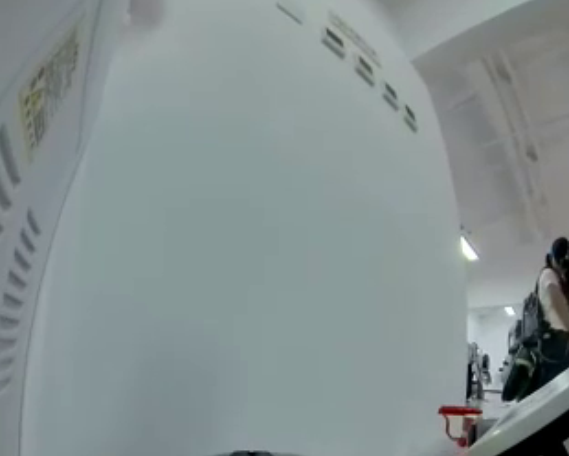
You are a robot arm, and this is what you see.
Q1. distance from camera to point (412, 186)? Roughly is fine.
A1. 33 inches

Q2. Can you tell how far point (362, 289) is from the camera? Roughly is fine.
A2. 21 inches

Q3. Work out how far point (268, 142) is from point (362, 289). Roughly is fine.
A3. 12 inches

Q4. Camera distance of point (32, 293)? Roughly is fine.
A4. 7 inches

Q5. camera to point (318, 287) longer than camera to point (4, 398)?
A5. yes

Q6. Can you tell how far point (268, 142) is from the camera? Roughly is fine.
A6. 19 inches

